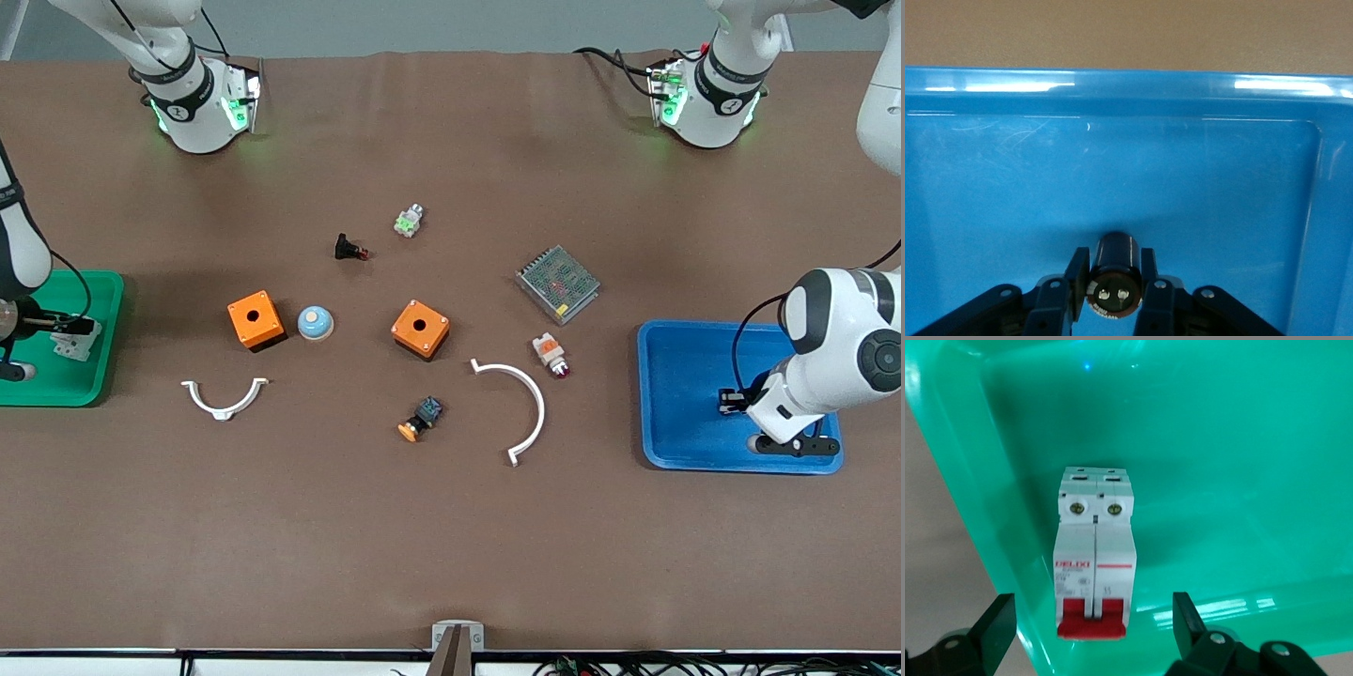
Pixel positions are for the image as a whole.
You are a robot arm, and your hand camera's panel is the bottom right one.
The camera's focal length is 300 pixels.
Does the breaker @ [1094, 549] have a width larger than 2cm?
yep
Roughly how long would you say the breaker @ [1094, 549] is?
around 9.1cm
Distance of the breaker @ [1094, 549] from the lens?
around 13.6cm
